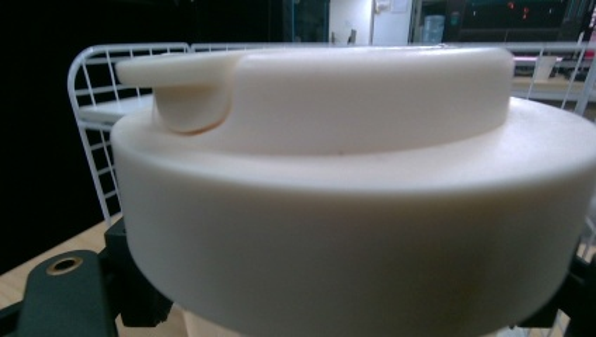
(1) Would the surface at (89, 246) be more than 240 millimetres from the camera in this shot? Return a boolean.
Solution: true
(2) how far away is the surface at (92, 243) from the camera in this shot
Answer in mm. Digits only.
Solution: 422
